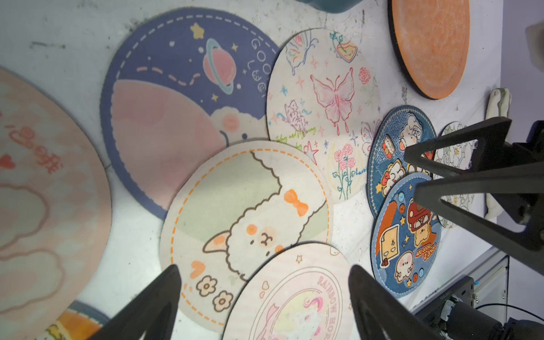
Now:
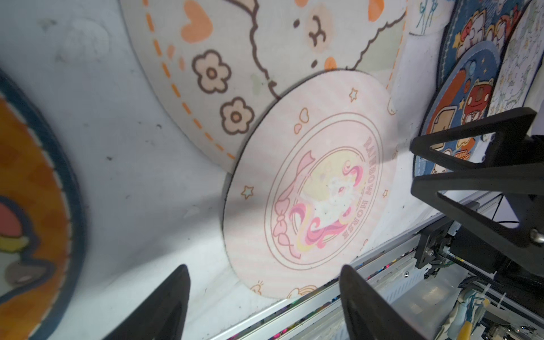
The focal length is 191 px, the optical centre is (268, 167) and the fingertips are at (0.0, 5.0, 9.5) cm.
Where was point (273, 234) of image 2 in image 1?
out of view
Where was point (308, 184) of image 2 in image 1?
[277, 324]
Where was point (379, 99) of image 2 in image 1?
[321, 251]
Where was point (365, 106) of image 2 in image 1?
[310, 261]
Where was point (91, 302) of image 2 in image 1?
out of view
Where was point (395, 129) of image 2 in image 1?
[343, 260]
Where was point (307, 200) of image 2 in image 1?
[279, 334]
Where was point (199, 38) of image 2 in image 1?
[199, 274]
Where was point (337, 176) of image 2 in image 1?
[300, 311]
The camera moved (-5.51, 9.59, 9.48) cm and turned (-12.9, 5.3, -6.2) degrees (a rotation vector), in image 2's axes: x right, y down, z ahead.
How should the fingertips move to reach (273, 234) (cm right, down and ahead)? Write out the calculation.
Match in image 1: out of view, so can't triangulate
Depth ≈ 14.0 cm
Right of the camera ≈ 0.3 cm
Down from the camera ≈ 4.6 cm
Offset = (right, down, depth) − fingertips = (0.3, 4.6, 14.0) − (0.0, 5.0, 9.5) = (0.3, -0.4, 4.5) cm
Between the fingers? no
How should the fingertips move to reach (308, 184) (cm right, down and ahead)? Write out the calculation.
Match in image 1: (277, 324)
Lens distortion: small, but non-square pixels can throw off triangulation
Depth ≈ 14.4 cm
Right of the camera = (x − centre x) × depth / focal length = (308 − 268) × 14.4 / 191 = 3.0 cm
Down from the camera = (y − centre y) × depth / focal length = (184 − 167) × 14.4 / 191 = 1.3 cm
Offset = (right, down, depth) − fingertips = (3.0, 1.3, 14.4) − (0.0, 5.0, 9.5) = (3.0, -3.7, 4.9) cm
Between the fingers? no
